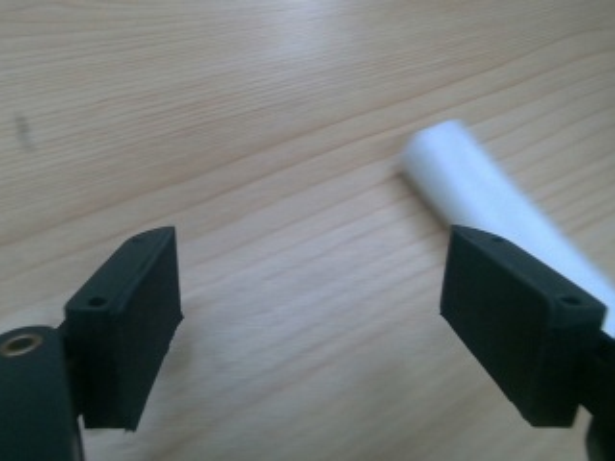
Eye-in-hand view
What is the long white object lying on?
The long white object is lying on the wood-grain surface.
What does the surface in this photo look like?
It looks like a light-coloured wooden surface with visible grain lines.
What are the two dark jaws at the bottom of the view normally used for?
They are normally used for gripping and picking up objects.
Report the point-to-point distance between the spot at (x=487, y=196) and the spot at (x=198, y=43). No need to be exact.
13 cm or so.
